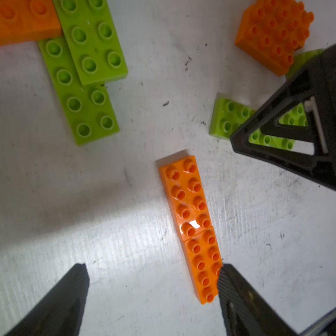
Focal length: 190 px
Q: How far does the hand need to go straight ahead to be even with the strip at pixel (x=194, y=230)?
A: Around 2.2 in forward.
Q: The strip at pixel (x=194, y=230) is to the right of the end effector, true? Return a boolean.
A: true
